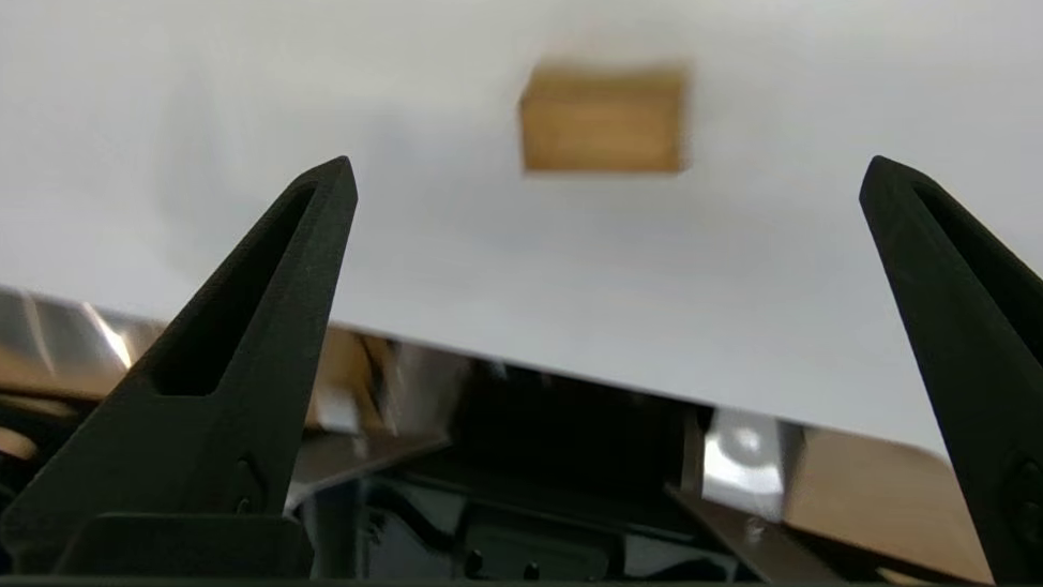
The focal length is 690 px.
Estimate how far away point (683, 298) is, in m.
0.30
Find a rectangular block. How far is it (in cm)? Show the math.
Position in the image: (600, 113)
Edges: (520, 117), (682, 118)
Apparent size = √((682 − 520)² + (118 − 117)²) = 162 px
Real size ≈ 5.8 cm
Distance = focal length × real size ÷ apparent size = 690 × 5.8 ÷ 162 = 24.7 cm
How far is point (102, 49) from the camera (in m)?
0.33
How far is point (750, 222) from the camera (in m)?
0.29
